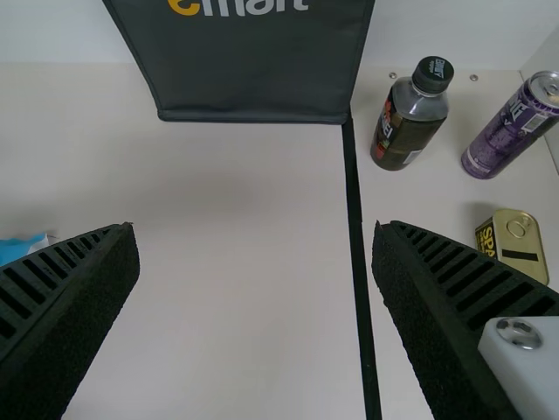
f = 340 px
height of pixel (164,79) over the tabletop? ~0.080 m
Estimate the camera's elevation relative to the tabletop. ~0.437 m
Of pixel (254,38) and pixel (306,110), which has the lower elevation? pixel (306,110)
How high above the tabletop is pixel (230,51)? ~0.131 m
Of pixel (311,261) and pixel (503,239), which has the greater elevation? pixel (503,239)
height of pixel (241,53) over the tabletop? ~0.127 m
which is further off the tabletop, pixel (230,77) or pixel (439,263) pixel (439,263)
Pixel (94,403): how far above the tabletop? ~0.000 m
